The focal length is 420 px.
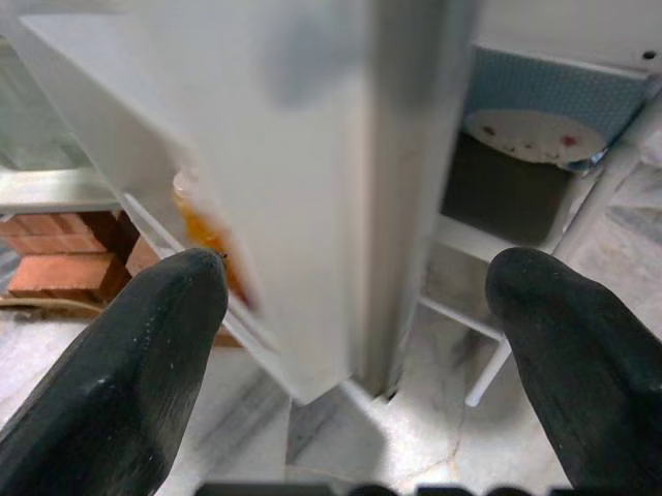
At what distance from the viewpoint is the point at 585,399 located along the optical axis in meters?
0.07

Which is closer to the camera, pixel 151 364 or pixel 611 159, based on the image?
pixel 151 364

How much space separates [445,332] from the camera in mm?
882

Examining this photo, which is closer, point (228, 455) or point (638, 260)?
point (228, 455)

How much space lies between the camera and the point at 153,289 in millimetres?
72

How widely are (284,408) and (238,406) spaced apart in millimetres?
92

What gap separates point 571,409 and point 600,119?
0.42 metres

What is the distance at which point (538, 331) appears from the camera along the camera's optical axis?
0.266 ft

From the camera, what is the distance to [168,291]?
73 mm

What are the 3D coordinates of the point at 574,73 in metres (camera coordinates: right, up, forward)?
(0.212, 0.155, 0.369)

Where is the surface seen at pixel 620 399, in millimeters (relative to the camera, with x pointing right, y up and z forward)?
(42, -22, 61)

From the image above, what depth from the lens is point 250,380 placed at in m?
0.84

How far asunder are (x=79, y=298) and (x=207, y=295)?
0.99m

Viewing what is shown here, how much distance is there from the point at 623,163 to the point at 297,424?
2.183 ft

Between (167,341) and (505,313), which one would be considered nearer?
(167,341)

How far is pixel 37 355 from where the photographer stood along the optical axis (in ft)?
2.96

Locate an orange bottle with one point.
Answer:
(207,223)

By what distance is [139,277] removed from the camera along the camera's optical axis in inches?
3.11
